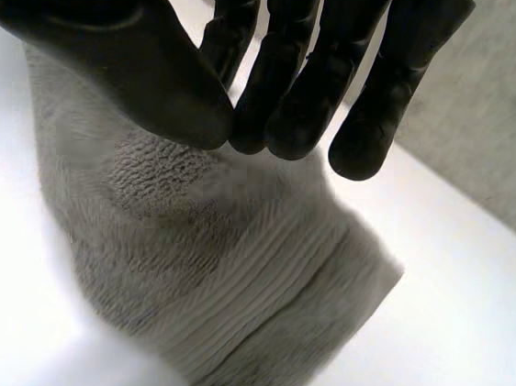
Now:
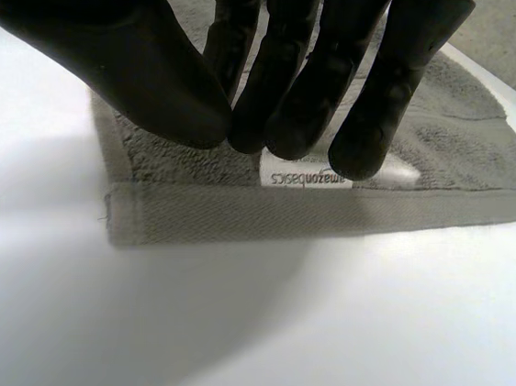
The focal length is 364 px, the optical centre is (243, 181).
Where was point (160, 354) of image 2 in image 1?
out of view
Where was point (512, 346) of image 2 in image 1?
[83, 316]
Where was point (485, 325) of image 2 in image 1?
[64, 306]
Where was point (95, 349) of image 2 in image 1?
out of view
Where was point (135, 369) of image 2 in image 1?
out of view
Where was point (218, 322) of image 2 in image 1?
out of view
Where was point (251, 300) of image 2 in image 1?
out of view
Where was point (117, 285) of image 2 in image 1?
out of view
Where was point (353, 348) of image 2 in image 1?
out of view
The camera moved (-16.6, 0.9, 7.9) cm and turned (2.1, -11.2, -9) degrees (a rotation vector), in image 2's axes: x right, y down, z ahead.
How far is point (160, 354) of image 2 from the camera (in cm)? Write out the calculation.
In image 1: out of view, so can't triangulate
Depth ≈ 9.2 cm
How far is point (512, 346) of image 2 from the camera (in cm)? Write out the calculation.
In image 1: (83, 316)
Lens distortion: small
Corrected for the turn = (83, 316) rotated by (-2.1, 11.2, 9) degrees = (142, 302)
Parallax in x = 142 - 512 = -370 px
Pixels from centre = 142 - 243 = -101 px
Depth = (focal length · move right - pixels from centre · move ahead) / parallax = (364 · (-16.6) - (-101) · 7.9) / (-370) = (-6042.4 - (-797.9)) / (-370) = -5244.5 / (-370) = 14.2 cm
